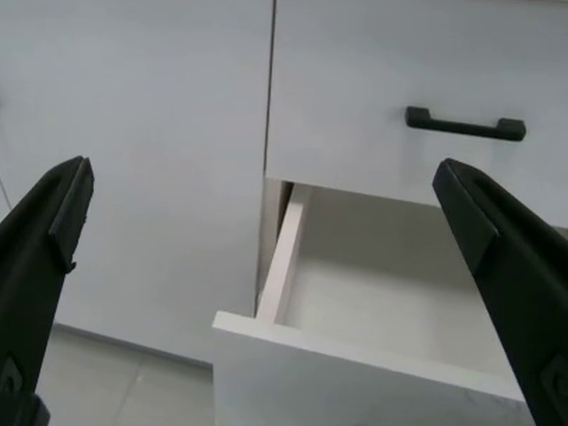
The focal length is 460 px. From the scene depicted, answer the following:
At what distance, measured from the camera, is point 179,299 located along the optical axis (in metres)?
0.702

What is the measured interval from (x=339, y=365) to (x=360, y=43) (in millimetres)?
279

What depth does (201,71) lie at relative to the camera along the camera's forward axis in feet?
1.510

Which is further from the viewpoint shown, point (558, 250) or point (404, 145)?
point (404, 145)

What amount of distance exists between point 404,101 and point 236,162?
191mm

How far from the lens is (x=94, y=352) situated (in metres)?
0.886

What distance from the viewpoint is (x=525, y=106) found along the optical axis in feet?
1.425

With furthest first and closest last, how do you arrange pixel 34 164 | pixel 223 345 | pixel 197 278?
pixel 197 278 → pixel 34 164 → pixel 223 345

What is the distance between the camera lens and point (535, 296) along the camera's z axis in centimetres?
9.5

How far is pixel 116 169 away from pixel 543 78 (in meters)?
0.464

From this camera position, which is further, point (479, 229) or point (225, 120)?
point (225, 120)

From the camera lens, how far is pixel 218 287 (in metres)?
0.665

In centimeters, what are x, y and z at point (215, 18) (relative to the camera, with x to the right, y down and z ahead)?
(-6.5, -18.3, 42.4)

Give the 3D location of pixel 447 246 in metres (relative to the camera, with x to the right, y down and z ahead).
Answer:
(0.241, 0.050, 0.706)

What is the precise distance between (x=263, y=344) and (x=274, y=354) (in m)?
0.014

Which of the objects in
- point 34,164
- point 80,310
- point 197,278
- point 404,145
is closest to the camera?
point 404,145

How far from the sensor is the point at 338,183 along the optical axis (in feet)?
1.697

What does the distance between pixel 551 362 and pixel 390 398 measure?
0.321m

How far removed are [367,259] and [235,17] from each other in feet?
1.299

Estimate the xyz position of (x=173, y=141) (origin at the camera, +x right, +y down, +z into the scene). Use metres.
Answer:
(-0.128, -0.082, 0.520)

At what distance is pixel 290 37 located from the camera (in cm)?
42.5

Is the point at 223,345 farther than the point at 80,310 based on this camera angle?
No

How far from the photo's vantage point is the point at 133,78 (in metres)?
0.478
